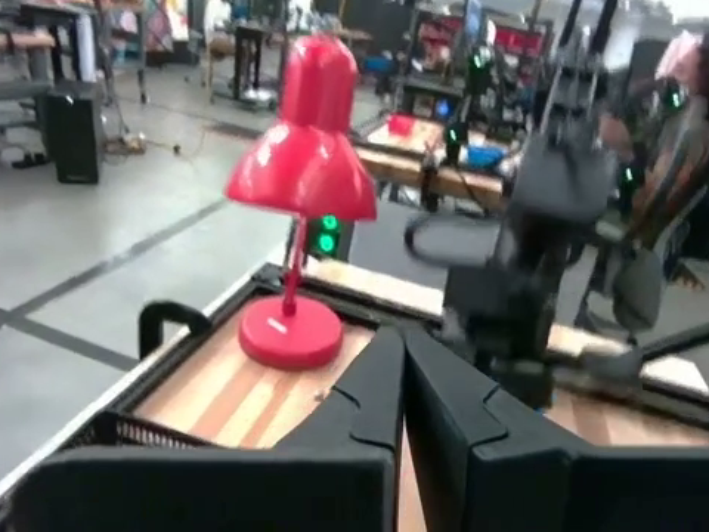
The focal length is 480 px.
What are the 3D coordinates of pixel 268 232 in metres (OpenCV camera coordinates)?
(-0.550, -0.211, 3.067)

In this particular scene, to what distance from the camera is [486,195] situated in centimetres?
163.0

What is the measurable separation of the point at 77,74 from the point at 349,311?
4.112 m

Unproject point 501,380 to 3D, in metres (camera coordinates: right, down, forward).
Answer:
(0.101, 0.079, 0.326)

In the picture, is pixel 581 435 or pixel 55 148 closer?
pixel 581 435

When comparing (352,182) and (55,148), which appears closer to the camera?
(352,182)

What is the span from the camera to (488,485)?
0.055 metres

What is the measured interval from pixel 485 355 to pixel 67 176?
11.908ft

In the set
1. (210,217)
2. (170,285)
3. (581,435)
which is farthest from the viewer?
(210,217)

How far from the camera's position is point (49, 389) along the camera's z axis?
1629mm

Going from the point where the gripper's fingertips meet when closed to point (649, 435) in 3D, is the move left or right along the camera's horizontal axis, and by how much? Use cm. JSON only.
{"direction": "right", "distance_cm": 37.9}

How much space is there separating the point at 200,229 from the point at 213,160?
4.662 ft

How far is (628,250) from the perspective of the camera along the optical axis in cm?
187.1

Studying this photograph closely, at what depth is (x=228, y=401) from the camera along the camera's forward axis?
22.03 inches

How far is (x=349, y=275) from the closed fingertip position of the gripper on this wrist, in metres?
0.756

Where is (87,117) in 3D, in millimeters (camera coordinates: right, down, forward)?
(-1736, -967, 3127)

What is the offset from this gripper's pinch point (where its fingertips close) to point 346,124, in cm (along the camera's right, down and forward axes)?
(-1.8, -12.9, 26.1)

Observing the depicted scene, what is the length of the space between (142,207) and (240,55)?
3.595 m

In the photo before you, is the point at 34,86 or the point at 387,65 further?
the point at 387,65

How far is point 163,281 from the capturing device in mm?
2360

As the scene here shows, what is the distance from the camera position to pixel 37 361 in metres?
1.742

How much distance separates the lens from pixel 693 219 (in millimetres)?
1905

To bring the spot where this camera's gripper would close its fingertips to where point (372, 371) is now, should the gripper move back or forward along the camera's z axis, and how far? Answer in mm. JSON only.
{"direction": "back", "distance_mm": 30}

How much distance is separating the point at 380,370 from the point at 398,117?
2267 mm

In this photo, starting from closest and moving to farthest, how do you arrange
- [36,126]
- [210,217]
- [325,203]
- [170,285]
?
[325,203]
[170,285]
[210,217]
[36,126]

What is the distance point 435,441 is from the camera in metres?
0.076

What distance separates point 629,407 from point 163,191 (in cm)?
329.6
